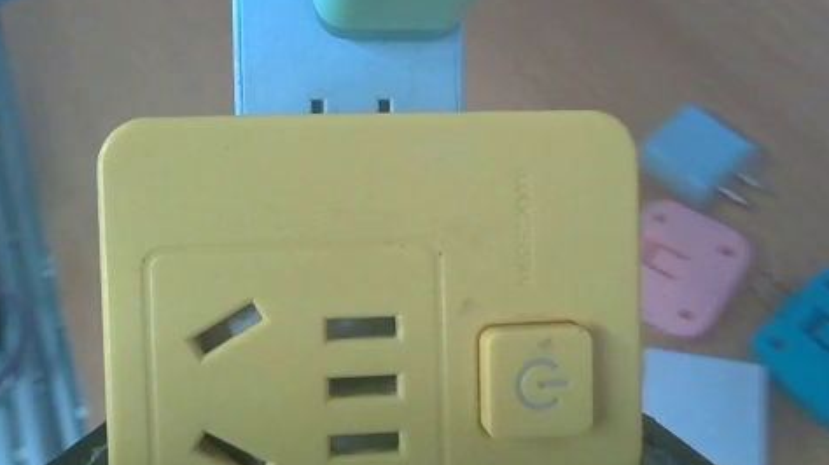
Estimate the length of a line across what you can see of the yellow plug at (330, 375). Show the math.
Actual size ≈ 5.9 cm
Opposite edges: (106, 379), (640, 370)
Apparent size = sqrt((640 - 106)^2 + (379 - 370)^2) = 534 px
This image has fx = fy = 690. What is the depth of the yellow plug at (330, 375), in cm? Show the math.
Depth = focal length * actual size / apparent size = 690 * 5.9 / 534 = 7.6 cm
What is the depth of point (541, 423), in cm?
7.4
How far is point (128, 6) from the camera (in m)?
0.59
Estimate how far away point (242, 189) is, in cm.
7.2
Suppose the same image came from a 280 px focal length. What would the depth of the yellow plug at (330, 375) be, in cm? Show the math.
Depth = focal length * actual size / apparent size = 280 * 5.9 / 534 = 3.1 cm
